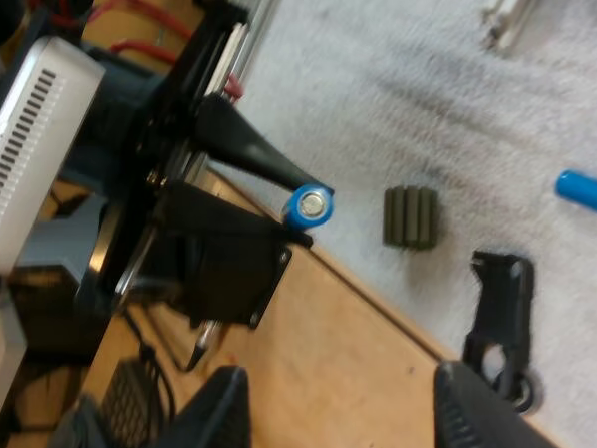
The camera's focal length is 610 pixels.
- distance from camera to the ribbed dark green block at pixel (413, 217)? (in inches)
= 17.3
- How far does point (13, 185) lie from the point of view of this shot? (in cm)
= 21.7
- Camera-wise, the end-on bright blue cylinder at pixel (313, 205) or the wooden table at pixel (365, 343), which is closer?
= end-on bright blue cylinder
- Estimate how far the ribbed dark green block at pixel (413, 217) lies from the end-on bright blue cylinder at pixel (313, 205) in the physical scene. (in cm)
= 18.9
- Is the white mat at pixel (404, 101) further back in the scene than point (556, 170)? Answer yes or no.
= yes
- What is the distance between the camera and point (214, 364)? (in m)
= 0.635
